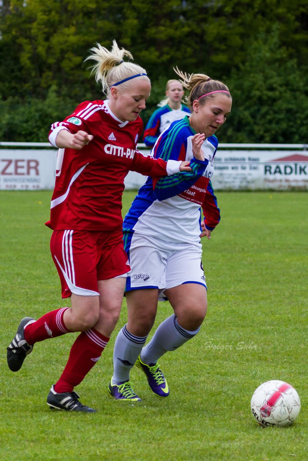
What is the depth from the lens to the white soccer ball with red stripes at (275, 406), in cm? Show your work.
Edge pixels: (250, 403), (300, 403)
Actual span across the view ~ 25.5 cm
Apparent span = 300 - 250 = 50 px
Focal length ~ 1340 px
Distance from the camera = focal length * actual span / apparent span = 1340 * 25.5 / 50 = 683.4 cm
